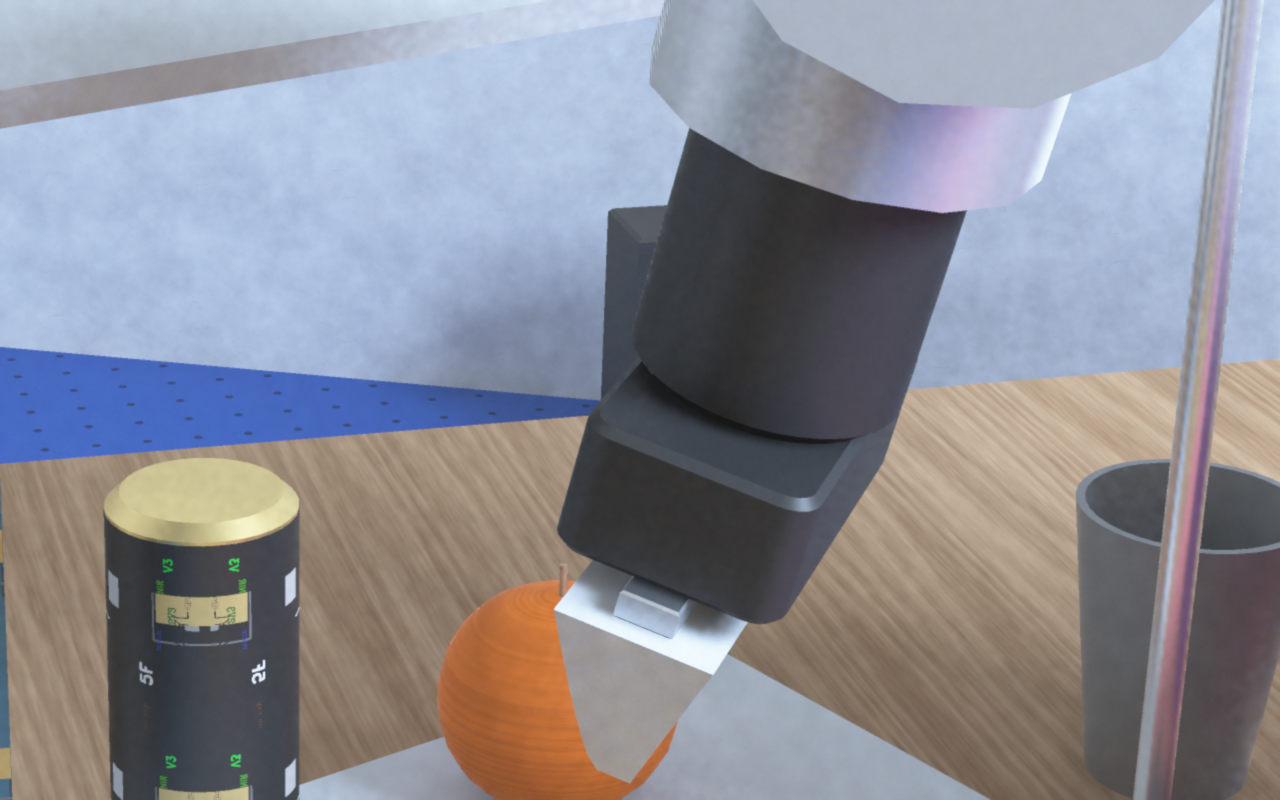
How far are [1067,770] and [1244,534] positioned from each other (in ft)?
0.317

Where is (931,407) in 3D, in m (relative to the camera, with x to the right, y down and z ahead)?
(0.123, 0.003, 1.327)

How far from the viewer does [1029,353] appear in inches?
129.26

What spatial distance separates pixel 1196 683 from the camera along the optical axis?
987 mm

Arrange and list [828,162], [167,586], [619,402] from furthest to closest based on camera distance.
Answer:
[167,586], [619,402], [828,162]

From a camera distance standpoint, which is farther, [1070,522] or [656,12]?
[1070,522]

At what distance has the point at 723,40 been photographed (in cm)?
54.4

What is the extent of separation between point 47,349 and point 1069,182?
1.126 meters

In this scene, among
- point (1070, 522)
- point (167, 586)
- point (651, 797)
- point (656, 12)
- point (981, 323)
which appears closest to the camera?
point (656, 12)

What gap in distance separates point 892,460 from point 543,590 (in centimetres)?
34.0

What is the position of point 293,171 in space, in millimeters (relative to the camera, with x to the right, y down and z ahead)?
(-367, -242, 3325)

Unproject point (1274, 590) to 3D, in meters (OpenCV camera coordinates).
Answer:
(0.198, 0.059, 0.979)

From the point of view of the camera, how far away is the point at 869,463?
2.026 ft

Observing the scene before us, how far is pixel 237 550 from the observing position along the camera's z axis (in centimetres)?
83.8

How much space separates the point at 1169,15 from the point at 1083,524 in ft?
1.637

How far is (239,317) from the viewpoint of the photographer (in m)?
3.394

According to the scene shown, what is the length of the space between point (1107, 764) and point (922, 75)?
21.37 inches

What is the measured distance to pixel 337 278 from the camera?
3.362 meters

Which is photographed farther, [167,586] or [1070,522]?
[1070,522]

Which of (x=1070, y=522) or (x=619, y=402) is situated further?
(x=1070, y=522)

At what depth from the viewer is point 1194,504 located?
89.3cm

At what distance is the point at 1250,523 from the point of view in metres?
1.026

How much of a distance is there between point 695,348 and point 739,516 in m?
0.033
